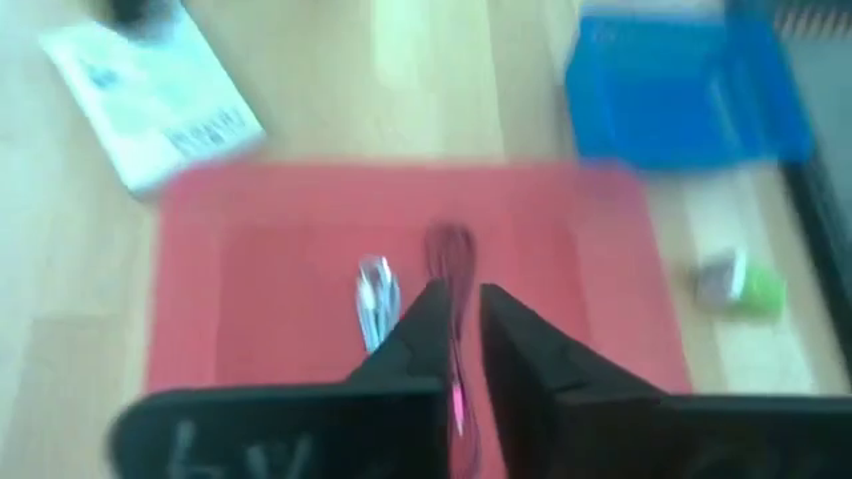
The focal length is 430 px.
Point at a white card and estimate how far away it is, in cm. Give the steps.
Position in the image: (167, 111)
Edge pixels: (93, 125), (213, 55)
Size in the image = √((213 − 93)² + (125 − 55)²) = 139 px
Physical size ≈ 8.2 cm
Distance = focal length × physical size ÷ size in the image = 430 × 8.2 ÷ 139 = 25.4 cm
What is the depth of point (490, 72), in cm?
33.6
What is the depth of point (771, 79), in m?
0.318
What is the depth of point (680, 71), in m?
0.355
